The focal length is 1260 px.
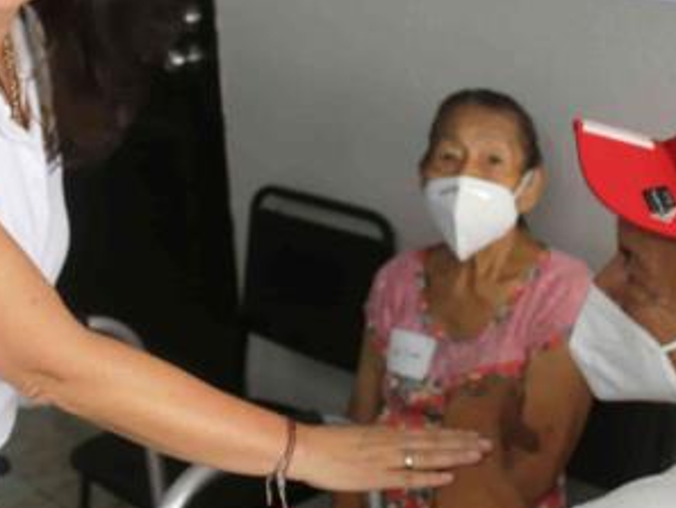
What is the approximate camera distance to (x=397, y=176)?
2373 mm

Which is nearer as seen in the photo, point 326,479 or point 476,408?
point 326,479

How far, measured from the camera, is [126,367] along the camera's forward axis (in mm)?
1113

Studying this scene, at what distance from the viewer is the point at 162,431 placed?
113cm

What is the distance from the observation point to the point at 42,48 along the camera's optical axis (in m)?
1.44

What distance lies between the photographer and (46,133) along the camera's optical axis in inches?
54.4

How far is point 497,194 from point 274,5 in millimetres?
876

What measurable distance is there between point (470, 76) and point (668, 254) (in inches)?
44.3

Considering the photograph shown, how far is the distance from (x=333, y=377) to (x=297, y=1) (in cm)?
78

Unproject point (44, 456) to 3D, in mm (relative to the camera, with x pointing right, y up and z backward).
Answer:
(-771, -537, -3453)

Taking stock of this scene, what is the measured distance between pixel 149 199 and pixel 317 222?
838 millimetres

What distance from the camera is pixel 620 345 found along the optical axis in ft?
3.69

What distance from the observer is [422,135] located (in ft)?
7.55

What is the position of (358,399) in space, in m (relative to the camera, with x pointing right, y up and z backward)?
(0.04, -0.24, -2.11)

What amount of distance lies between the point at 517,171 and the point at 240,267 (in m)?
1.10

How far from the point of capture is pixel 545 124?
6.64 feet

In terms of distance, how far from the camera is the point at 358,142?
2444 mm

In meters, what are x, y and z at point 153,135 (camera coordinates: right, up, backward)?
(-0.44, 0.29, -3.13)

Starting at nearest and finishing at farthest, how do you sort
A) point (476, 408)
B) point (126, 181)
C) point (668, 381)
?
1. point (668, 381)
2. point (476, 408)
3. point (126, 181)

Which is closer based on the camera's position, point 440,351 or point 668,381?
point 668,381

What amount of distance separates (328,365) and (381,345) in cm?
53

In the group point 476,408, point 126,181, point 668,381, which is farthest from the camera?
point 126,181

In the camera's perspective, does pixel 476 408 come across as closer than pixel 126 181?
Yes
